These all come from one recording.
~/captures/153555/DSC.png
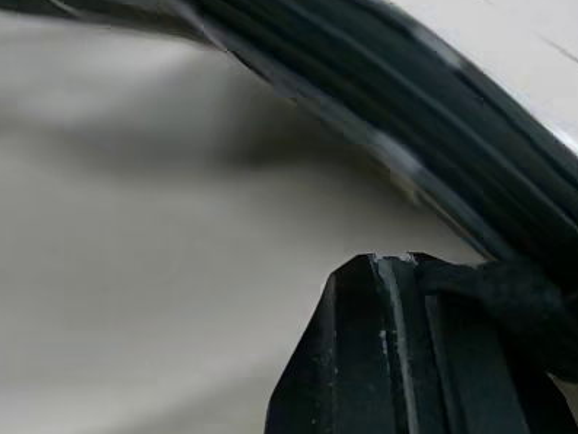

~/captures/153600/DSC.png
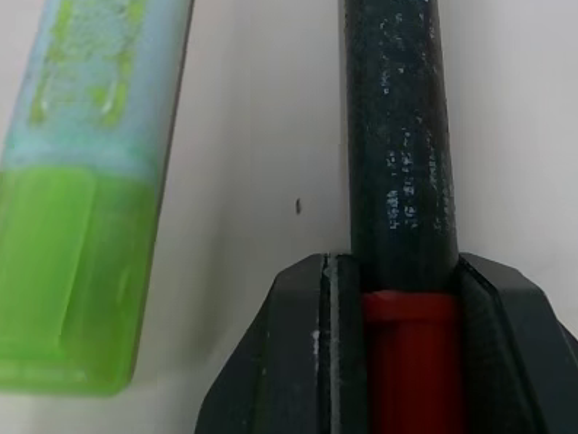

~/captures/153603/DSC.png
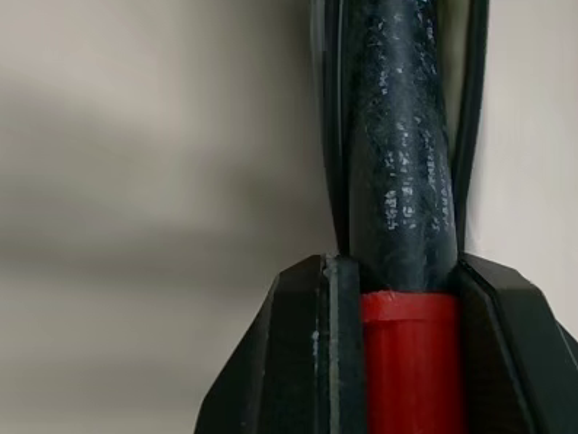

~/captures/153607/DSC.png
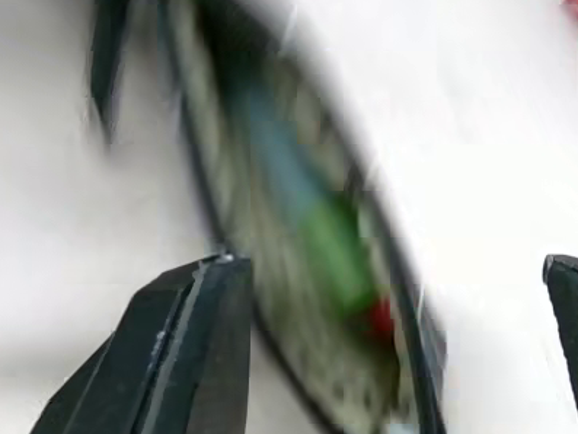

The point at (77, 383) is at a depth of seven centimetres.
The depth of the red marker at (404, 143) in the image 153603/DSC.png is ten centimetres.
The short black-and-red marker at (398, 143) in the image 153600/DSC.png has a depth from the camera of nine centimetres.
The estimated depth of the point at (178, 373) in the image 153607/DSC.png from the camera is seven centimetres.
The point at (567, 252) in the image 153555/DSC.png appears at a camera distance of seven centimetres.
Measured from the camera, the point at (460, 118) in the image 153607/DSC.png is thirty-four centimetres away.
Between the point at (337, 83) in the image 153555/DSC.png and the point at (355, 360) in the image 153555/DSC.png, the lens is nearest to the point at (355, 360) in the image 153555/DSC.png.
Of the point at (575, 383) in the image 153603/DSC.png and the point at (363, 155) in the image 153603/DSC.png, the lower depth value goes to the point at (575, 383) in the image 153603/DSC.png.
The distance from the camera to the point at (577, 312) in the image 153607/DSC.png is nine centimetres.
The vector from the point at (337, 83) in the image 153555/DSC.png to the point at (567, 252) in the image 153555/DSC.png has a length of four centimetres.
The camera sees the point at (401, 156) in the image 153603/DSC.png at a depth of nine centimetres.
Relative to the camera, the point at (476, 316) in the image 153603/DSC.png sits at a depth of eight centimetres.
